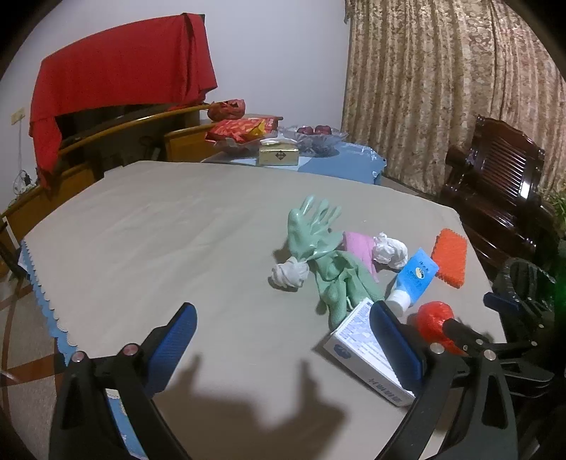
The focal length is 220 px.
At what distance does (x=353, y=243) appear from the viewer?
286 mm

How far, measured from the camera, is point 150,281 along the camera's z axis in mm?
255

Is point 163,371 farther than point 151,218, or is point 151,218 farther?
point 151,218

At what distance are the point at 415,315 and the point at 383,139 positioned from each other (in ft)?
7.504

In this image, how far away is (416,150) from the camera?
5.652ft

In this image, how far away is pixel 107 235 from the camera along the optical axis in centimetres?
33.4

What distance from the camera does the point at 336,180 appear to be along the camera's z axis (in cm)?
53.7

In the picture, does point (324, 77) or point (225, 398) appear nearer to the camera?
point (225, 398)

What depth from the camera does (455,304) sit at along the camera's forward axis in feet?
0.737

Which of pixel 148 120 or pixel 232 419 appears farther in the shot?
pixel 148 120

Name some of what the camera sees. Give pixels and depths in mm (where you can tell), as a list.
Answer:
- beige table (159, 230): 352 mm
- red cloth (117, 74)
- dark wooden chair (495, 191)
- box (368, 350): 153 mm

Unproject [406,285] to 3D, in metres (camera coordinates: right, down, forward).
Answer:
(0.154, 0.055, 0.235)

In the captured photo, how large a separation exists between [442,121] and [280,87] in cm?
155.1

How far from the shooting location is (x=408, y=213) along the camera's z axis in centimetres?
41.9

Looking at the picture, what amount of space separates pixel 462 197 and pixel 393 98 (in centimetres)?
139.6

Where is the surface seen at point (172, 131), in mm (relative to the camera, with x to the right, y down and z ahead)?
(-682, -679, 1090)

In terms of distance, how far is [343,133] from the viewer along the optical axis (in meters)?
0.751

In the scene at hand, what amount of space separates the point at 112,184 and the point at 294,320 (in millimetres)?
748
